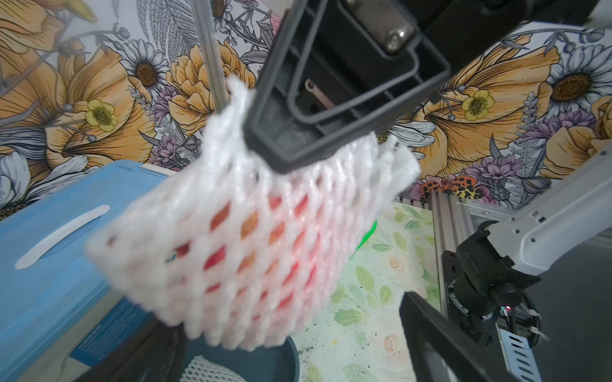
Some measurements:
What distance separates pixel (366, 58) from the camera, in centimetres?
8.8 centimetres
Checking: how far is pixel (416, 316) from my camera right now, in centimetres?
8.5 centimetres
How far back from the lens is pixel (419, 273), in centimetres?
45.2 centimetres
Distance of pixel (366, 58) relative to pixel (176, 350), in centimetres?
13.2 centimetres
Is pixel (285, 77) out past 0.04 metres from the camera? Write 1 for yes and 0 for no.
1
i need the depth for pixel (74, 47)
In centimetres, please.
41.2 centimetres
